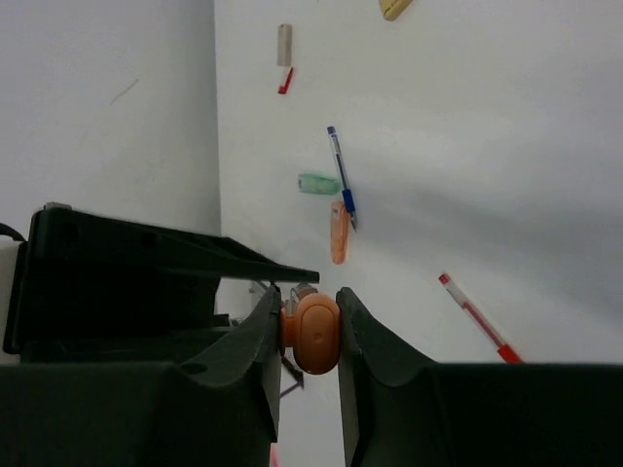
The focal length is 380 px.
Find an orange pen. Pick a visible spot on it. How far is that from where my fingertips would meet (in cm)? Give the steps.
Where the fingertips would meet: at (311, 294), depth ≈ 14.9 cm
Orange pen: at (341, 218), depth ≈ 49.1 cm
Forward = object depth - fingertip depth = 49.1 - 14.9 = 34.2 cm
Right of the fingertips ≈ 3.2 cm
Down from the fingertips ≈ -4.7 cm
Straight-line distance = √(forward² + right² + down²) = √(34.2² + 3.2² + (-4.7)²) = 34.7 cm
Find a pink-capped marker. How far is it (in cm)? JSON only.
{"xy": [507, 352], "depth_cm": 33.6}
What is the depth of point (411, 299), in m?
0.425
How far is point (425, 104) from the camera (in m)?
0.367
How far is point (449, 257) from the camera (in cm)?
37.4
